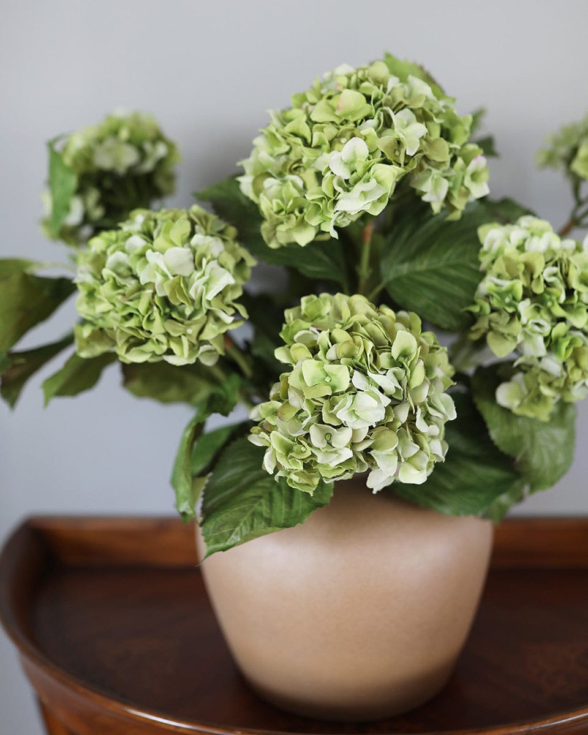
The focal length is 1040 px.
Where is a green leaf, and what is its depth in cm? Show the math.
Pixel: (440, 260)
Edge pixels: (405, 308), (481, 201)
Size in pixels = sqrt((481 - 405)^2 + (308 - 201)^2) = 131 px
Real size: about 9.6 cm
Depth = focal length * real size / size in pixels = 1040 * 9.6 / 131 = 76.2 cm
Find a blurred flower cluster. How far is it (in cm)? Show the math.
Pixel: (161, 287)
Edge pixels: (76, 327), (246, 250)
Size in pixels = sqrt((246 - 76)^2 + (327 - 250)^2) = 187 px
Real size: about 12.5 cm
Depth = focal length * real size / size in pixels = 1040 * 12.5 / 187 = 69.5 cm
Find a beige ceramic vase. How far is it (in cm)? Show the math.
Pixel: (353, 605)
Edge pixels: (227, 638), (487, 565)
Size in pixels = sqrt((487 - 227)^2 + (638 - 565)^2) = 270 px
Real size: about 19.4 cm
Depth = focal length * real size / size in pixels = 1040 * 19.4 / 270 = 74.7 cm
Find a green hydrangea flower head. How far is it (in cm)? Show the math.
Pixel: (361, 151)
Edge pixels: (242, 187), (471, 120)
Size in pixels = sqrt((471 - 242)^2 + (187 - 120)^2) = 239 px
Real size: about 15.5 cm
Depth = focal length * real size / size in pixels = 1040 * 15.5 / 239 = 67.4 cm
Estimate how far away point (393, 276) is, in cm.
76.4
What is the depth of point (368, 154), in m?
0.651
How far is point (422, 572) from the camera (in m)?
0.740
